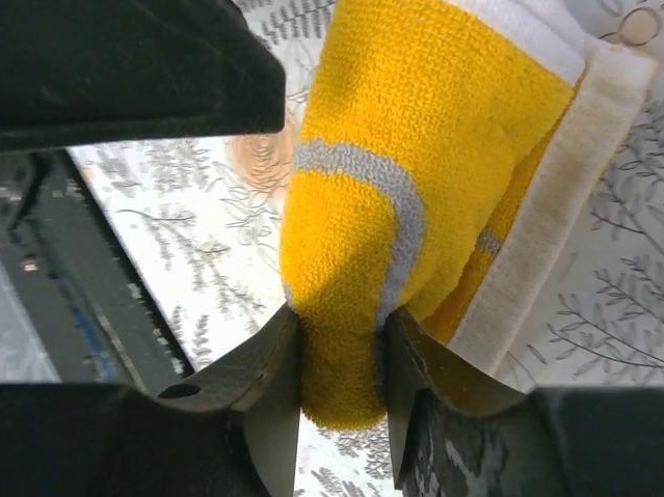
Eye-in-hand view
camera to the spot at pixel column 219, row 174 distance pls 20.9 cm
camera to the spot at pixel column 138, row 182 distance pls 24.2 cm
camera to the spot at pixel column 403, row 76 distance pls 9.6 cm
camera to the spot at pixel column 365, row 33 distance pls 9.8 cm
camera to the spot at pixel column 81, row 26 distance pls 6.4 cm
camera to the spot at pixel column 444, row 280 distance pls 12.6 cm
